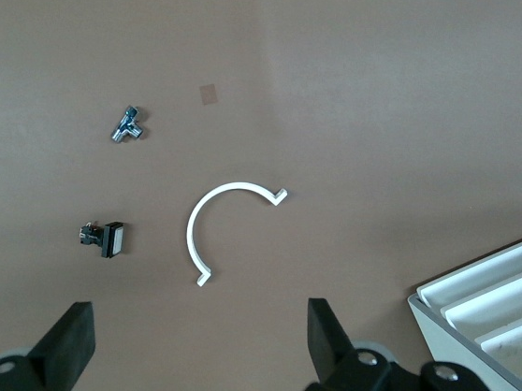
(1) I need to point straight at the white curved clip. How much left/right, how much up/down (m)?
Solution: Roughly 0.026 m to the right and 0.004 m up.
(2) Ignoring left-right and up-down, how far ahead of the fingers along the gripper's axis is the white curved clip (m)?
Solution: Around 0.399 m to go.
